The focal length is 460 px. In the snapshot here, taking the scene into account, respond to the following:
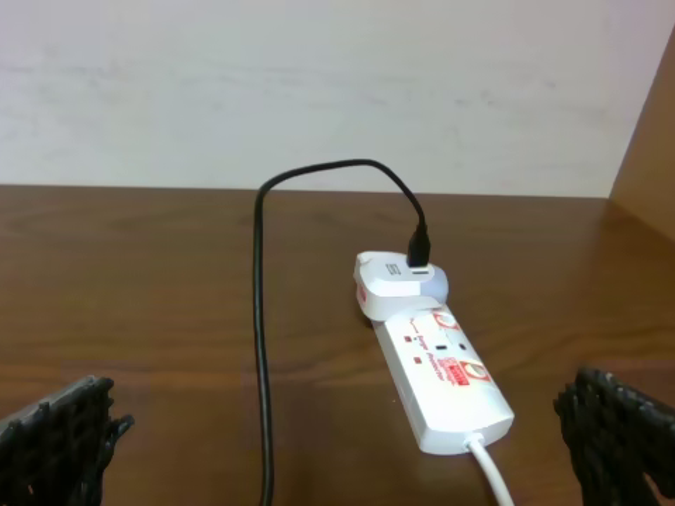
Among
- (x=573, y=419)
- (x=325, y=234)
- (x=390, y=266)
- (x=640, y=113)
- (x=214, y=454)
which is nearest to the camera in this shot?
(x=573, y=419)

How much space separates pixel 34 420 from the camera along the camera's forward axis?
0.238 ft

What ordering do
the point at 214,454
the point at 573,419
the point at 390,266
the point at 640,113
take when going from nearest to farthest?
the point at 573,419
the point at 214,454
the point at 390,266
the point at 640,113

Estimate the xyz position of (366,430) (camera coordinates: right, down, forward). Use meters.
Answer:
(0.018, 0.115, 0.294)

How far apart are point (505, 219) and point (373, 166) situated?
0.19 metres

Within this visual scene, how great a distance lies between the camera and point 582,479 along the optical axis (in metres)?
0.09

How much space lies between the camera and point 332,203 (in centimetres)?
60.0

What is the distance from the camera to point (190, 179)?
1.962 ft

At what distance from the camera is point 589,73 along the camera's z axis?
2.011ft

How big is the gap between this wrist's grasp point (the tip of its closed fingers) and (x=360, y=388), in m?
0.24

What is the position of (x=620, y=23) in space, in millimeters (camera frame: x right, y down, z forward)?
(361, -294, 585)

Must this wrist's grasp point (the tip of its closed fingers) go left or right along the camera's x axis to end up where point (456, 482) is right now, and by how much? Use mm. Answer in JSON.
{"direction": "right", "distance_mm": 72}

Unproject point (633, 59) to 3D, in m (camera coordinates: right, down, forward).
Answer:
(0.395, -0.258, 0.613)

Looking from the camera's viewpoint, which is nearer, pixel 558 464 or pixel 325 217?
pixel 558 464

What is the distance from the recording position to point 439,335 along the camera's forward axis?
346 millimetres

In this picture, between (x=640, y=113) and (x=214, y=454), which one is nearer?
(x=214, y=454)

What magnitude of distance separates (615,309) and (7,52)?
69.3cm

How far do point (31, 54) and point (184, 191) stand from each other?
22.3 centimetres

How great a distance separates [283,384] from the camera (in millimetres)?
322

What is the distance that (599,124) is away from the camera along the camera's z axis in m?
0.65

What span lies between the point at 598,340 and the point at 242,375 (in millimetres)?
305

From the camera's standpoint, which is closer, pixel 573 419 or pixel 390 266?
pixel 573 419

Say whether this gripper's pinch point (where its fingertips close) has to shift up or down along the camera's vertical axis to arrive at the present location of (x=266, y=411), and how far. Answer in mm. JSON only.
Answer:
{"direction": "down", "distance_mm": 69}

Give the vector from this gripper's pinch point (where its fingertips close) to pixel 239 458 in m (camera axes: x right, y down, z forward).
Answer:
(-0.056, 0.088, 0.174)

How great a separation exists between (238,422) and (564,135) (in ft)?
1.96

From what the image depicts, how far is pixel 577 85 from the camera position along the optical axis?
0.62 meters

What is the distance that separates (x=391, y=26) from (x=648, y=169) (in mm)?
417
